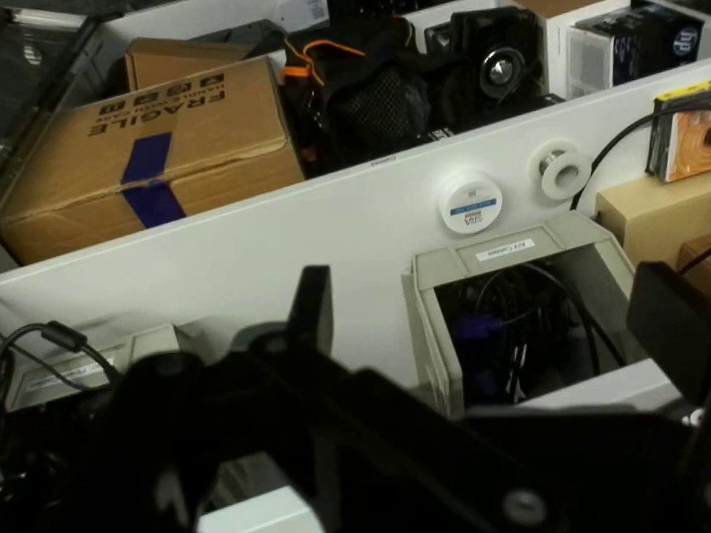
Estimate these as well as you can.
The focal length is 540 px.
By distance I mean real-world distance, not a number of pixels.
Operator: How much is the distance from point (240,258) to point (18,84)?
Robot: 554 millimetres.
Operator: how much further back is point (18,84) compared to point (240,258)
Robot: 292 millimetres.
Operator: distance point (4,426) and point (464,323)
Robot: 453 millimetres.
